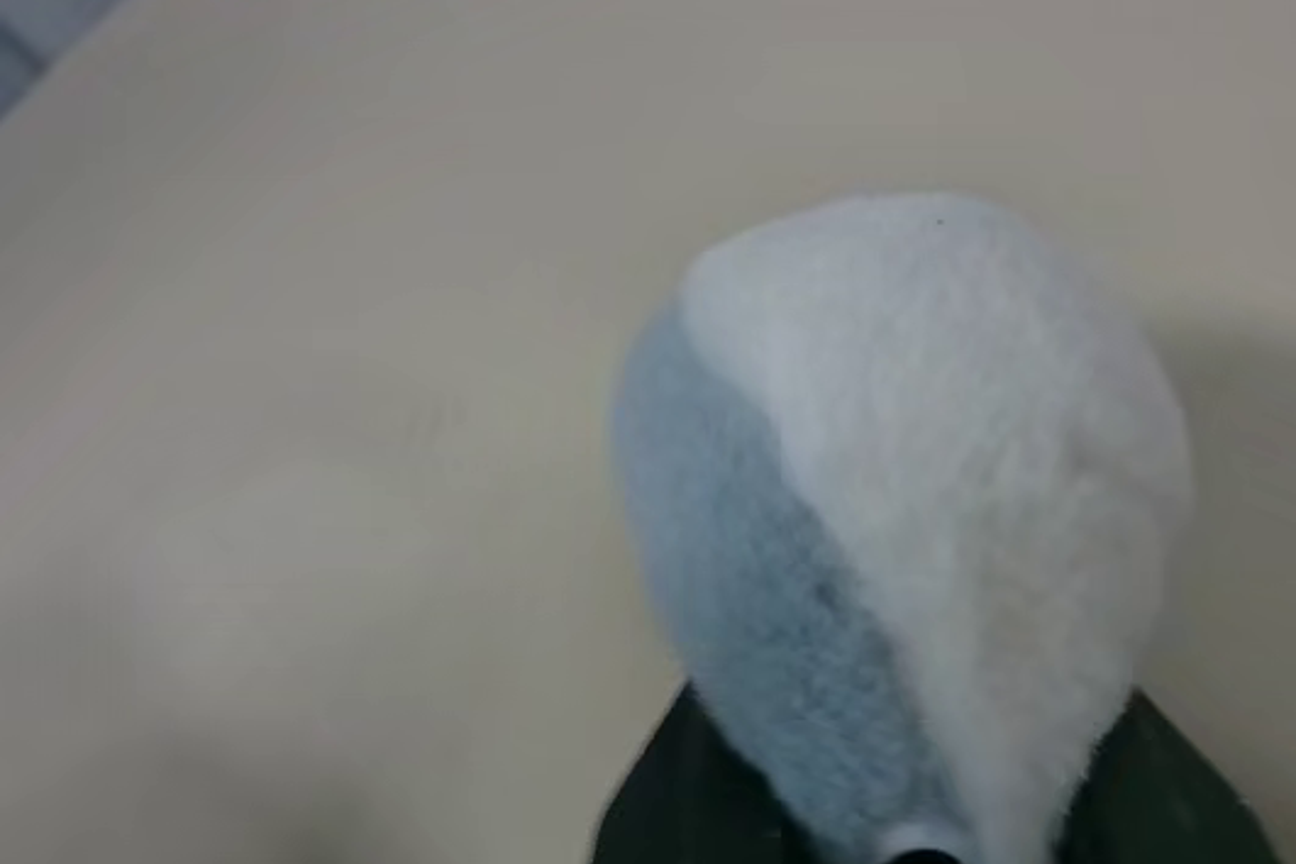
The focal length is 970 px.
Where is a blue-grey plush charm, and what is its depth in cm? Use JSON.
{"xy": [904, 450], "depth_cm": 6.4}
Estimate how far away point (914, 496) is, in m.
0.063
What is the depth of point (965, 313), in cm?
7.0
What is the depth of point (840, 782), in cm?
6.3
